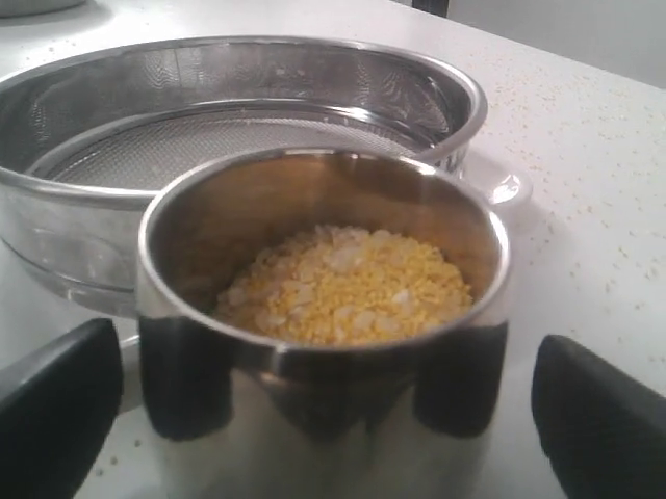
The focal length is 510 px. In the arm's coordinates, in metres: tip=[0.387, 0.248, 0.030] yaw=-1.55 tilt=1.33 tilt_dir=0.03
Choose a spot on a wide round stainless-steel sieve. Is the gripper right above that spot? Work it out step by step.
Wide round stainless-steel sieve: at (102, 127)
Going straight down, the gripper lands at: (329, 364)
Error right in the picture ≈ -0.125 m
Error up in the picture ≈ 0.187 m
Picture right, in the arm's axes = (cos(yaw), sin(yaw)) = (cos(-1.55), sin(-1.55)) = (0.021, -1.000)
Picture up, in the arm's axes = (-sin(yaw), cos(yaw)) = (1.000, 0.021)
Move = error right · picture right + error up · picture up = -0.125 · (0.021, -1.000) + 0.187 · (1.000, 0.021) = (0.184, 0.129) m
Target = tip + move = (0.387, 0.248) + (0.184, 0.129) = (0.571, 0.377) m
Distance to move = √(0.184² + 0.129²) = 0.225 m
Lined up (within 0.02 m)? 0.225 ≥ 0.02, so no
